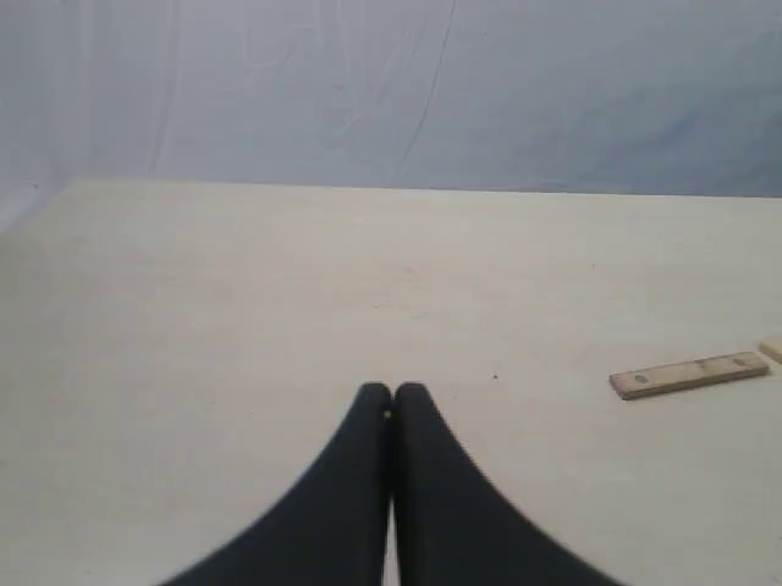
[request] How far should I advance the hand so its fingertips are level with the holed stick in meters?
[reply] 0.25 m
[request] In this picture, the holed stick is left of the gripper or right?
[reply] right
